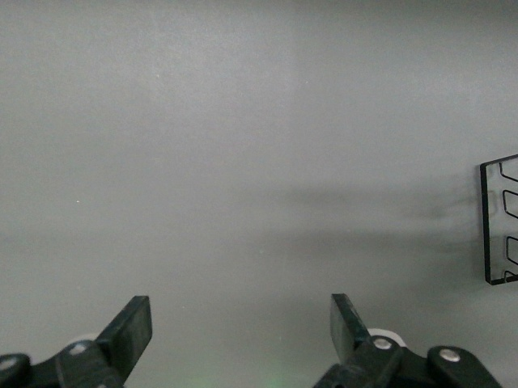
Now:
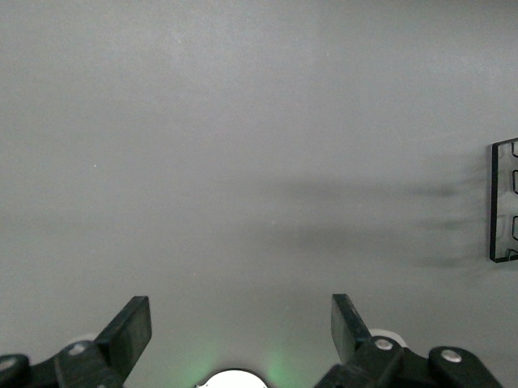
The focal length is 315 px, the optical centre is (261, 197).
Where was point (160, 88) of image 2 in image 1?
[141, 122]
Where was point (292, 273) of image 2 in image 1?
[283, 302]
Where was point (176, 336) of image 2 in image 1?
[168, 370]
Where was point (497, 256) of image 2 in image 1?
[492, 278]
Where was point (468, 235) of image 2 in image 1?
[461, 256]
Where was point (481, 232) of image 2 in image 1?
[475, 253]
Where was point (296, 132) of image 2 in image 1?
[279, 160]
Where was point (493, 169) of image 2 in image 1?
[482, 189]
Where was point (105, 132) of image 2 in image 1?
[88, 167]
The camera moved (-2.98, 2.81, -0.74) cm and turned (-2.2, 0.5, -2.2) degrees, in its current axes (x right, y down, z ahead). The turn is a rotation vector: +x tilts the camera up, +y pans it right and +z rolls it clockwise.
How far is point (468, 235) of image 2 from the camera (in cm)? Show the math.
Match in image 1: (461, 256)
Lens distortion: small
Corrected for the turn = (461, 256) rotated by (2.2, -0.5, 2.2) degrees = (454, 251)
Disparity in y = 251 - 235 = 16 px
Pixels from centre = 251 - 197 = 54 px
Depth = (focal length · move down - pixels from centre · move ahead) / disparity = (315 · 2.81 - 54 · (-0.74)) / 16 = (885.15 - (-39.96)) / 16 = 925.11 / 16 = 57.8 cm
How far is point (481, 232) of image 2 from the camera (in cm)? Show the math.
Match in image 1: (475, 253)
Lens distortion: small
Corrected for the turn = (475, 253) rotated by (2.2, -0.5, 2.2) degrees = (468, 248)
Disparity in y = 248 - 232 = 16 px
Pixels from centre = 248 - 197 = 51 px
Depth = (focal length · move down - pixels from centre · move ahead) / disparity = (315 · 2.81 - 51 · (-0.74)) / 16 = (885.15 - (-37.74)) / 16 = 922.89 / 16 = 57.7 cm
